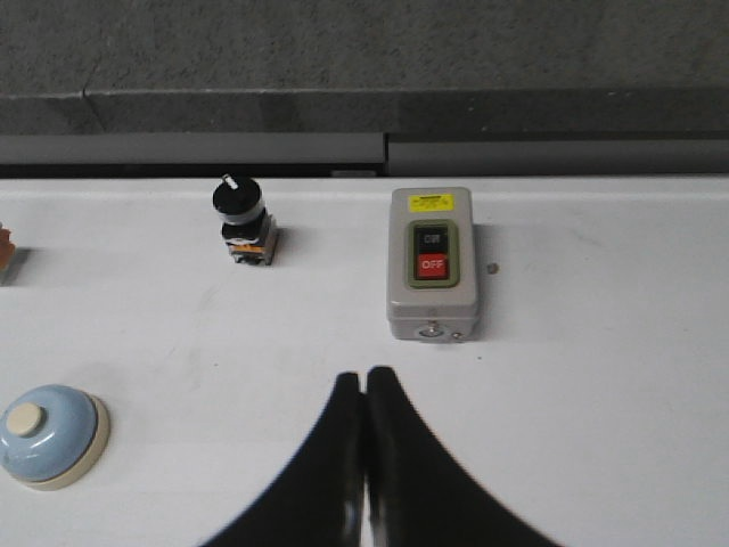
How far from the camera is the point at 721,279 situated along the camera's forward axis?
1.304 ft

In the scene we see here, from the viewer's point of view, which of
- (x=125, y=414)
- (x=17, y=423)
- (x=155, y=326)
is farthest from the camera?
(x=155, y=326)

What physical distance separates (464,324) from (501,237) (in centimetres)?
9.8

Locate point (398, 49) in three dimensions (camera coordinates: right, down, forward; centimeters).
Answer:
(2.8, -15.7, 42.1)

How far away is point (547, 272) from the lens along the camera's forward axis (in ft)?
1.348

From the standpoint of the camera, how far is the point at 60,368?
1.301 ft

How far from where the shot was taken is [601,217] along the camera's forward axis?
435 mm

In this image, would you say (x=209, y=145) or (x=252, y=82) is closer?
(x=252, y=82)

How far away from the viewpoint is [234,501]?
1.105 feet

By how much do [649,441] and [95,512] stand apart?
0.335m

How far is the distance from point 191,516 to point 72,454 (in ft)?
0.267

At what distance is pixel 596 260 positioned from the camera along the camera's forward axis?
0.414 metres

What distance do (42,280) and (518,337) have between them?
1.190 ft

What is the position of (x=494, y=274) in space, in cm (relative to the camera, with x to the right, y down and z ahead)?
(9.9, 1.0, 41.4)

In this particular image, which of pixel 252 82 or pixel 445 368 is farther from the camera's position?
pixel 252 82

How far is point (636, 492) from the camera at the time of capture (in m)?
0.322

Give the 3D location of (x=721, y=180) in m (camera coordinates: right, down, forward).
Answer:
(0.285, -0.063, 0.447)

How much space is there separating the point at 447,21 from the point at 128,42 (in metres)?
0.252

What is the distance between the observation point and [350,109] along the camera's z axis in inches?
16.17

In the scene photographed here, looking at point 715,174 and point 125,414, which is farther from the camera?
point 715,174

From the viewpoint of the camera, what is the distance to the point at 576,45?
407 millimetres

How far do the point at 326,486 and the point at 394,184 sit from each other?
41.0 cm

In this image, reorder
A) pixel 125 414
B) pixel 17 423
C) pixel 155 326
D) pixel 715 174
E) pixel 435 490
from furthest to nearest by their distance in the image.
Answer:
pixel 715 174 > pixel 155 326 > pixel 125 414 > pixel 17 423 > pixel 435 490
